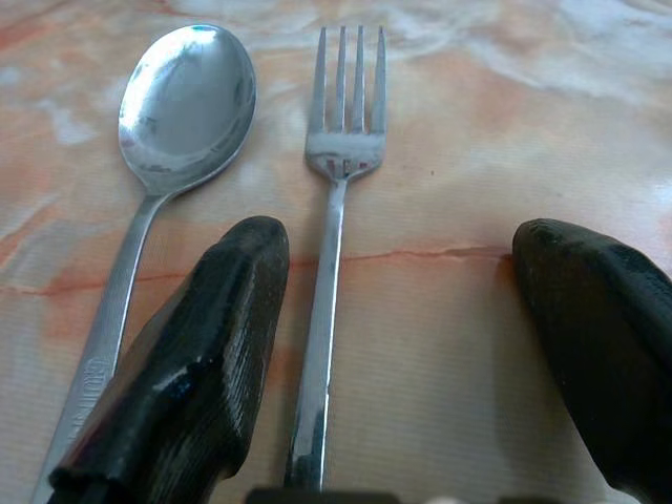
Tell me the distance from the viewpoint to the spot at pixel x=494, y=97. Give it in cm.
Roughly 13.5 centimetres.
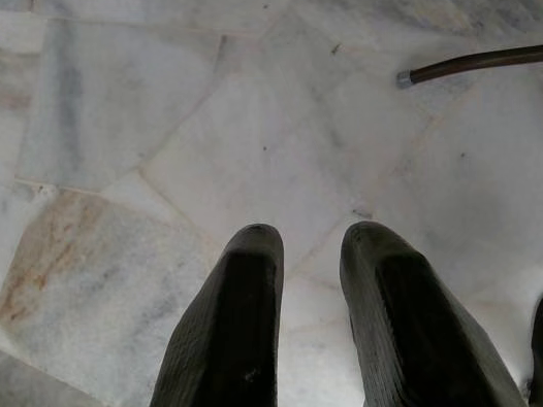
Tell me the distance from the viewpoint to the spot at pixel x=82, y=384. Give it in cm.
Roughly 70.7 centimetres.
